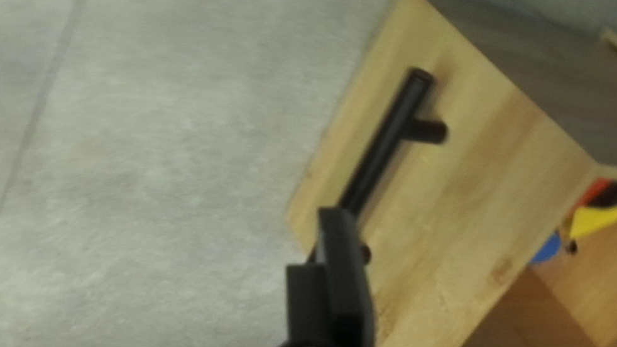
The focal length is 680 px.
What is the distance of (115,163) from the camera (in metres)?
0.35

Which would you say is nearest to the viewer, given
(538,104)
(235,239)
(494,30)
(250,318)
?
(538,104)

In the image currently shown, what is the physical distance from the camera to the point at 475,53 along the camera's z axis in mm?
296

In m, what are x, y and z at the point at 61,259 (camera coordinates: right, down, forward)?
(-0.140, 0.049, 0.379)

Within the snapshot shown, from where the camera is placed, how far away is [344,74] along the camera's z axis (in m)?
0.37

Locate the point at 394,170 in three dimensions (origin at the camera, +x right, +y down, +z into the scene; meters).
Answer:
(0.042, -0.001, 0.334)

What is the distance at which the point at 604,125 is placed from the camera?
11.15 inches

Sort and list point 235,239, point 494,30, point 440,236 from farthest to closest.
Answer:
point 235,239
point 494,30
point 440,236

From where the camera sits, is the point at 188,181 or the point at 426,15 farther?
the point at 188,181

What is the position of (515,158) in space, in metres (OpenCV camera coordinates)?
(0.083, -0.006, 0.274)

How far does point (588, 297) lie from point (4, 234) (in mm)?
352

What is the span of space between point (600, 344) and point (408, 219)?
185 mm

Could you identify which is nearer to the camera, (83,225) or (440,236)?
(440,236)

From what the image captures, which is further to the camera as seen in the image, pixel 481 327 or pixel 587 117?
pixel 481 327

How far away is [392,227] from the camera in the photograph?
0.33m

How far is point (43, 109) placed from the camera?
31.0 centimetres

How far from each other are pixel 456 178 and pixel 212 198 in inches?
6.07

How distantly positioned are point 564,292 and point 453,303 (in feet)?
0.61

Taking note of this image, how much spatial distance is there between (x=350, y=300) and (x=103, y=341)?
0.37 meters

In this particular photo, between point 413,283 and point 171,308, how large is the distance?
0.652 ft

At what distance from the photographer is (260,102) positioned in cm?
35.8

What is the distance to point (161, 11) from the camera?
0.988 feet

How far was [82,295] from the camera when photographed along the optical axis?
407mm
